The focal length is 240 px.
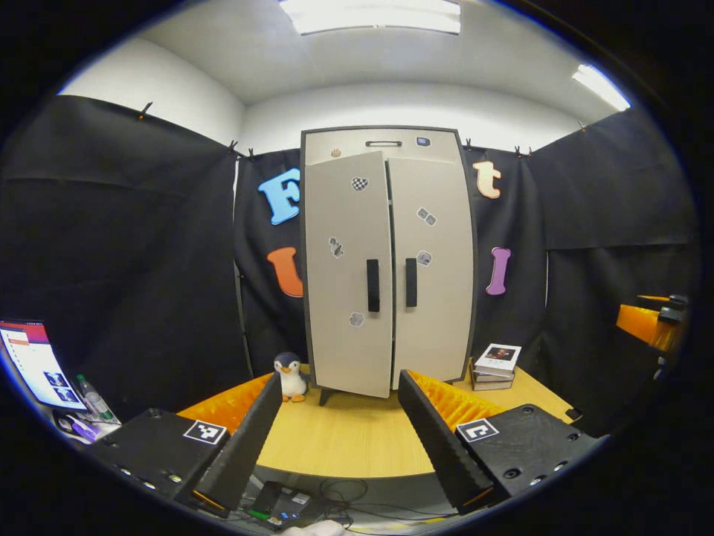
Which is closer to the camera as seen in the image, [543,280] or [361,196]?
[361,196]

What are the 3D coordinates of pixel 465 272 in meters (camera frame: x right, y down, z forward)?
(0.329, 0.015, 0.665)

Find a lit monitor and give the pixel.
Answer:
(32, 361)

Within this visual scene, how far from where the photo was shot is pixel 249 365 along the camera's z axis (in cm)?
126.9

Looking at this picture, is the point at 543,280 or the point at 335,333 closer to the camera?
the point at 335,333

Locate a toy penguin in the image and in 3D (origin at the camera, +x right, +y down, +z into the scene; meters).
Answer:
(291,377), at (-0.257, 0.493, 0.830)

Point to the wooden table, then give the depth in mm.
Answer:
(348, 443), 565 mm

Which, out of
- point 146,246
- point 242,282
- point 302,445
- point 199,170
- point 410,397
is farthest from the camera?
point 242,282

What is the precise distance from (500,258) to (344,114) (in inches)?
65.47

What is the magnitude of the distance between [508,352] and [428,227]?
30.22 inches

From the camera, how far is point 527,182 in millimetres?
1079

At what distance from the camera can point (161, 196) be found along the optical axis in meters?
0.757

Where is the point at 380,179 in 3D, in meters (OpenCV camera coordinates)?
(0.066, -0.274, 0.604)

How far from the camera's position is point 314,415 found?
71.6cm

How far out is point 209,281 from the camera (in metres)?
1.049

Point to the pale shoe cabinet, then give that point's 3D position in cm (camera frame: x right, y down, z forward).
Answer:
(385, 141), at (10.2, -48.6, 69.6)

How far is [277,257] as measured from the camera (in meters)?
1.261

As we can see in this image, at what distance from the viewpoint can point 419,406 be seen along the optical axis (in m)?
0.103

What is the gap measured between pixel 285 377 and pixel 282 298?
22.06 inches

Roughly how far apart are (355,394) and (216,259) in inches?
40.01

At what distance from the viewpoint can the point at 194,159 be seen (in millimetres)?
891
